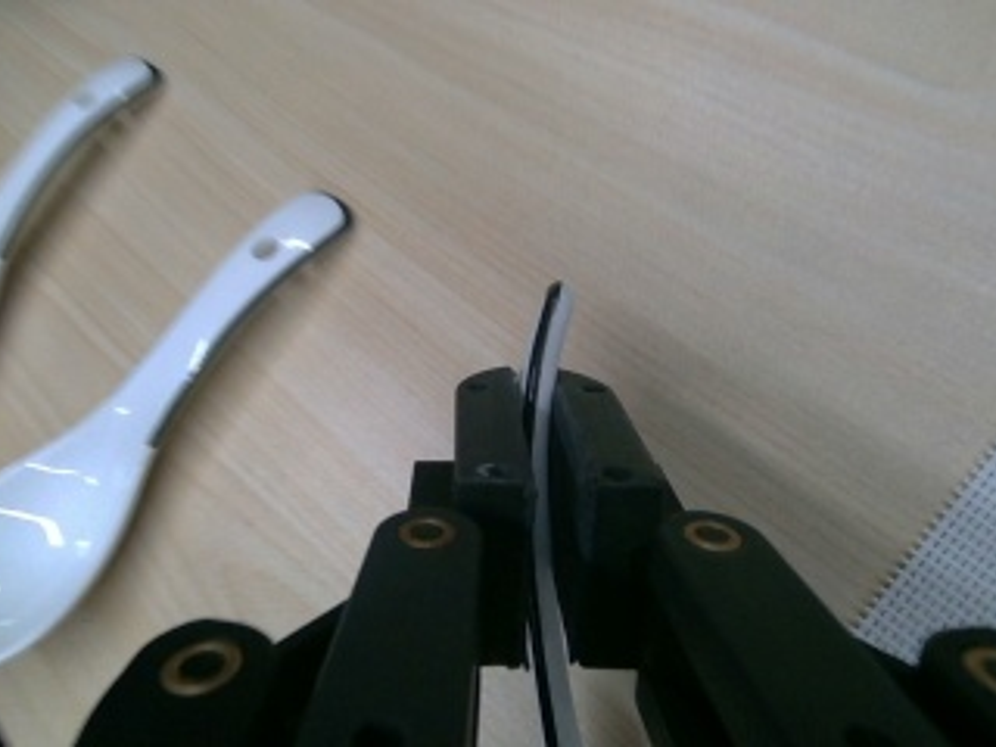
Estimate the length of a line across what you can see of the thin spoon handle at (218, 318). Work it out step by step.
True span ≈ 6.9 cm
Edges: (128, 424), (325, 195)
Apparent span = √((325 - 128)² + (424 - 195)²) = 302 px
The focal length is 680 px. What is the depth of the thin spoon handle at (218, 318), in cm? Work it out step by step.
Depth = focal length · true span / apparent span = 680 · 6.9 / 302 = 15.5 cm
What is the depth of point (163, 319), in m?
0.173
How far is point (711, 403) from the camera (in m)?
0.123
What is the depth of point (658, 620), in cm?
6.6
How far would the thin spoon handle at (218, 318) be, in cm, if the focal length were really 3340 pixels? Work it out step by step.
Depth = focal length · true span / apparent span = 3340 · 6.9 / 302 = 76.3 cm
